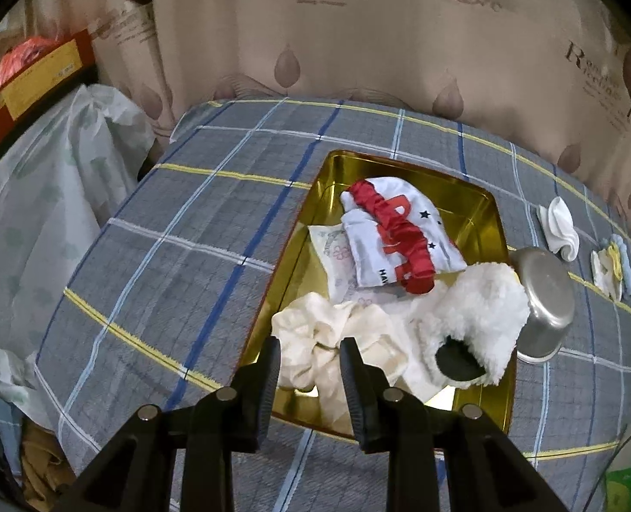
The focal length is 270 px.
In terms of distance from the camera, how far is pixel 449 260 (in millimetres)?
179

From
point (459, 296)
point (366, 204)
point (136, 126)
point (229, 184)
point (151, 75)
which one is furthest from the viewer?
point (136, 126)

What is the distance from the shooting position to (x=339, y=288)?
8.00 inches

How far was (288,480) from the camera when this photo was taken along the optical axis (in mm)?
129

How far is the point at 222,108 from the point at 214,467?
1.743 ft

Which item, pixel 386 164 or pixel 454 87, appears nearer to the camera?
pixel 386 164

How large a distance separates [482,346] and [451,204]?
7.03 inches

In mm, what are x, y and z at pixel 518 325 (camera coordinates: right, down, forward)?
(129, 41, 126)

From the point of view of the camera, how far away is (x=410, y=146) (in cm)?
33.8

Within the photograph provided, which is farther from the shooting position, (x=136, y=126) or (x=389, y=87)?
(x=136, y=126)

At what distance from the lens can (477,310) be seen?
12.9 cm

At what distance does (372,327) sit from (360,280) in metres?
0.05

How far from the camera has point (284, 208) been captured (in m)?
0.27

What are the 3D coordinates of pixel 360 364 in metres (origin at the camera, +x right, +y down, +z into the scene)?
(0.017, 0.041, 0.094)

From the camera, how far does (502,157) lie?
337 mm

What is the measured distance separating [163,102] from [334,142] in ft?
1.18

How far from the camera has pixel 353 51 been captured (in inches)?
13.11

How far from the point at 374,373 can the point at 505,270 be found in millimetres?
107

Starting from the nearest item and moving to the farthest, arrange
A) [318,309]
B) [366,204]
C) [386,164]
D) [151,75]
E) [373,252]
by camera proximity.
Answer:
[318,309], [373,252], [366,204], [386,164], [151,75]

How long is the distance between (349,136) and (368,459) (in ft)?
1.22

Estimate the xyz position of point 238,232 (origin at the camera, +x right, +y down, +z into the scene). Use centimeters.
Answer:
(-7.5, -2.3, 25.1)

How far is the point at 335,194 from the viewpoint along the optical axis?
0.897 feet
